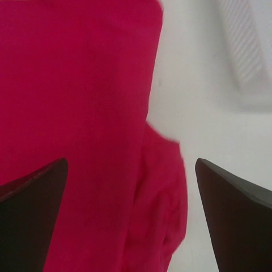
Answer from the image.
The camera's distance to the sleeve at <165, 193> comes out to 0.311 m.
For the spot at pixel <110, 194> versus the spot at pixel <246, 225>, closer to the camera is the spot at pixel <246, 225>.
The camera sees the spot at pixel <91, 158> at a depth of 0.315 m.
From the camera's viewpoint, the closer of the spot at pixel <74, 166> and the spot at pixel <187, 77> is the spot at pixel <74, 166>.
